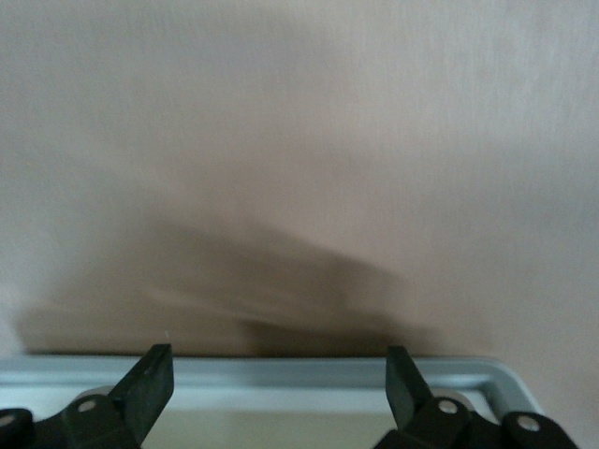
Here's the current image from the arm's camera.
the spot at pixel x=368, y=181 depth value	14.3 centimeters.
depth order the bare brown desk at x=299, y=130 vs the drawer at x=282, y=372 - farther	The drawer.
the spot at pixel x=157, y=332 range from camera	18.7 centimeters.
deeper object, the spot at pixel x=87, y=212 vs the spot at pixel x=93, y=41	The spot at pixel x=87, y=212.
